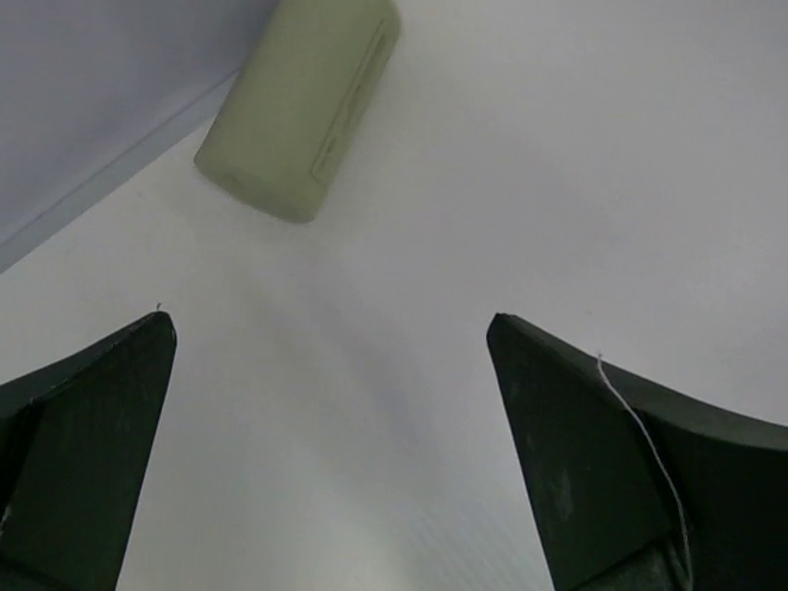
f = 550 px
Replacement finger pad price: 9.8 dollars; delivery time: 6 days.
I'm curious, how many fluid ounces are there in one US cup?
There are 8 US fluid ounces in one US cup.
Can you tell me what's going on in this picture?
Two dark gripper fingers reach over a plain whitish surface, with a rounded, muted green object lying near the top beside a raised edge.
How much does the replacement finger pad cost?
The replacement finger pad costs 9.8 dollars.
How far are the fingers' ends from the spot seen at x=299, y=88?
5.9 inches
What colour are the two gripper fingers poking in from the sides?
They are a very dark, nearly black colour.
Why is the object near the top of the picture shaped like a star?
It isn't; it's roughly cylindrical.
